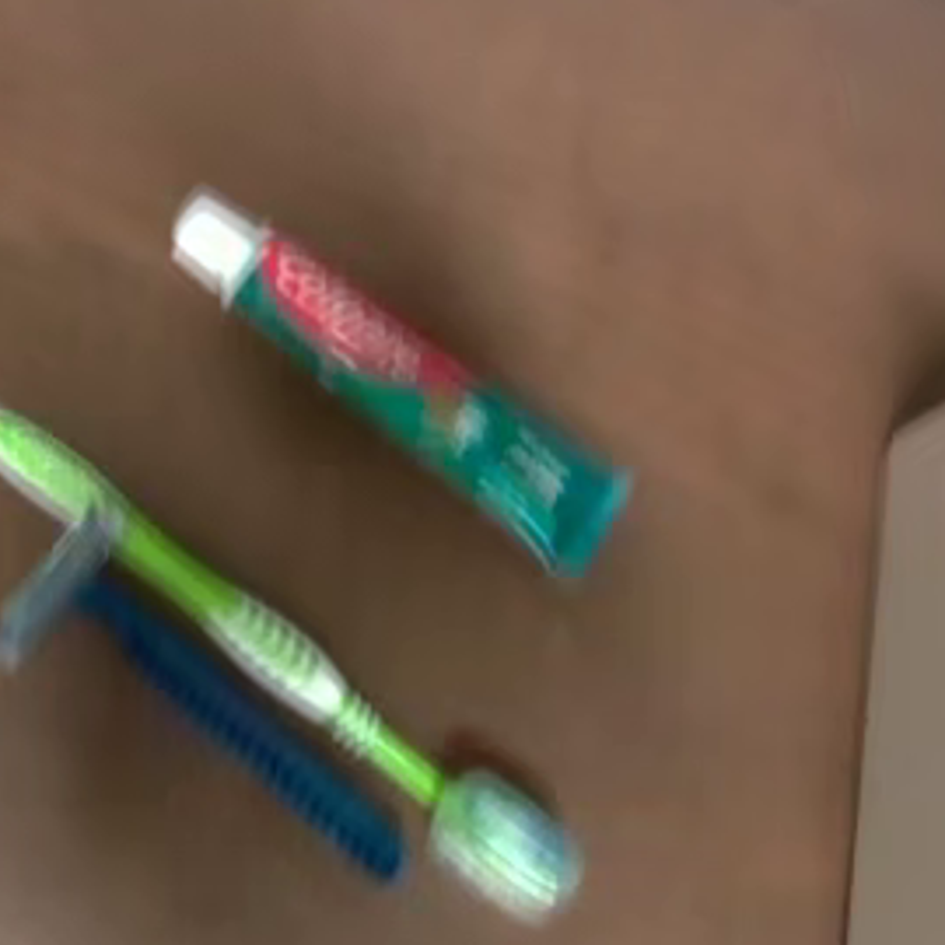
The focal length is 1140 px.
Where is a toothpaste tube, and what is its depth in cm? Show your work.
Pixel: (540, 481)
Edge pixels: (177, 235), (605, 533)
Size in the image = √((605 − 177)² + (533 − 235)²) = 522 px
Real size ≈ 14.6 cm
Distance from the camera = focal length × real size ÷ size in the image = 1140 × 14.6 ÷ 522 = 31.9 cm
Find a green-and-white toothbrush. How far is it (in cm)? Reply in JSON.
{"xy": [502, 841], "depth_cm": 26.9}
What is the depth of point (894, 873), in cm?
28.9
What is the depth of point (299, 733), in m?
0.284
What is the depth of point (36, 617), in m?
0.278
